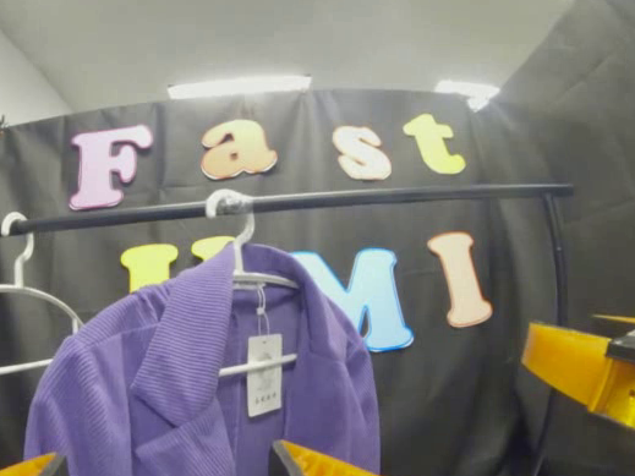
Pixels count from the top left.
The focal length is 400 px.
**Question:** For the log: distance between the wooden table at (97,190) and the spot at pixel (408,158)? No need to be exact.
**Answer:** I can't find the wooden table in this picture.

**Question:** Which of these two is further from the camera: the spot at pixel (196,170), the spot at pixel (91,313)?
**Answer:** The spot at pixel (196,170) is further away.

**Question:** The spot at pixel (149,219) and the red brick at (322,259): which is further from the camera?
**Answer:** I can't see the red brick here.

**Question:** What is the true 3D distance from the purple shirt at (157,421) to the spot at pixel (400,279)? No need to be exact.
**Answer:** It's about 0.82 m.

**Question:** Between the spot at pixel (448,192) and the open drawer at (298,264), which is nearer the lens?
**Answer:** I can't spot any open drawer.

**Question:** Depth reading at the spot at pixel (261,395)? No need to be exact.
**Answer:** About 0.38 m.

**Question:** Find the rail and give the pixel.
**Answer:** (352,198)

